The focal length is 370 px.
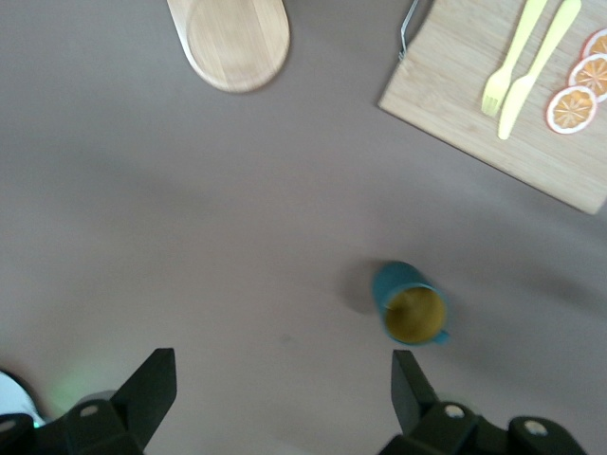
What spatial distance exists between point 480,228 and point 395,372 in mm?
435

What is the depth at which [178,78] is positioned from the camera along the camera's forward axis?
19.02 inches

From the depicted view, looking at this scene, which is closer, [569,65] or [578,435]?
[569,65]

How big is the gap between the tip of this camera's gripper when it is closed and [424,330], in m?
0.352

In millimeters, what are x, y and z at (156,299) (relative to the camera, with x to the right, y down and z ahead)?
(-228, 102, 554)

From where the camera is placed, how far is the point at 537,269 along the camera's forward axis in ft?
1.741

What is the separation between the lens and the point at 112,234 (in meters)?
0.533

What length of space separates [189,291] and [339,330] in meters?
0.233

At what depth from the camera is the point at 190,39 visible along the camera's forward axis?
463 millimetres

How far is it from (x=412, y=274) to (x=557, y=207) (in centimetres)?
23.0

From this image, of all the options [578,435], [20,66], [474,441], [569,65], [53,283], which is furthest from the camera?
[578,435]

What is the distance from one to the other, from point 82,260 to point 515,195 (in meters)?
0.631

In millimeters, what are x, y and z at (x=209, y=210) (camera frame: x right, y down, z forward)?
(-138, -29, 522)

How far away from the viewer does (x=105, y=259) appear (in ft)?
1.778

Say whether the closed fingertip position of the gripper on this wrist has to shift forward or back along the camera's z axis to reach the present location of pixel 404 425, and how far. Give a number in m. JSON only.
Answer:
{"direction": "back", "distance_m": 0.036}

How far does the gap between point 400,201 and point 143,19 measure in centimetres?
41.4

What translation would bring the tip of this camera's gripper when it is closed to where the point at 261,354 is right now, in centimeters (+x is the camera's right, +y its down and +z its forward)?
(-6.0, 12.8, 40.6)

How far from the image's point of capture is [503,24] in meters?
0.444

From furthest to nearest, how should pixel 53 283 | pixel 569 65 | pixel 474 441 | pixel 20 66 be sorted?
pixel 53 283 → pixel 20 66 → pixel 569 65 → pixel 474 441

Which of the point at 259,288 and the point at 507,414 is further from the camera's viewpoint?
the point at 507,414

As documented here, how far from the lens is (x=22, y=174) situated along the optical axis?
1.695 ft

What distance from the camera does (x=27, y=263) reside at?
1.792 ft

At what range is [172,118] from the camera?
1.624ft

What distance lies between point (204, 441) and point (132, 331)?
0.223m

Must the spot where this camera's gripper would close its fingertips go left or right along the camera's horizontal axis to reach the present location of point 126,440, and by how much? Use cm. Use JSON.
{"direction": "left", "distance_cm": 3.2}

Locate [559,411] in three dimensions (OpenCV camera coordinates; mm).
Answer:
(404, 288, 582)
